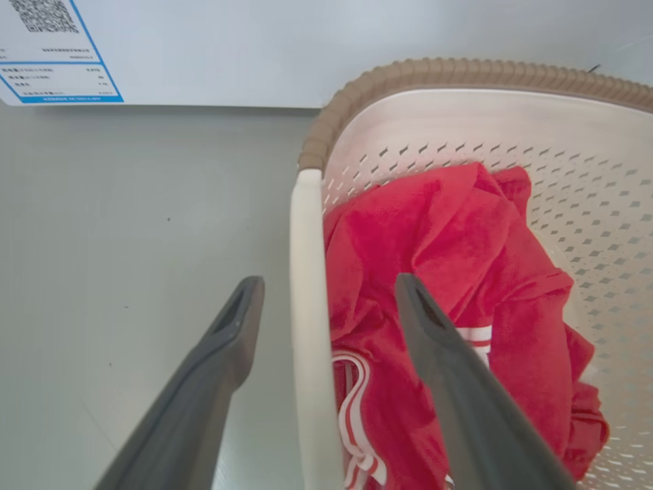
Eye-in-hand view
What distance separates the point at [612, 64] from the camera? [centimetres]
21.0 cm
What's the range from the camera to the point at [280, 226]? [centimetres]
25.1 cm
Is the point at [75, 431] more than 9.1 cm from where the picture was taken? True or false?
True
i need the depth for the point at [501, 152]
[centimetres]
20.1 cm
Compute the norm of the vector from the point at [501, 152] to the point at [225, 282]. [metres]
0.204 m
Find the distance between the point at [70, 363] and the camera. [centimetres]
21.1 cm
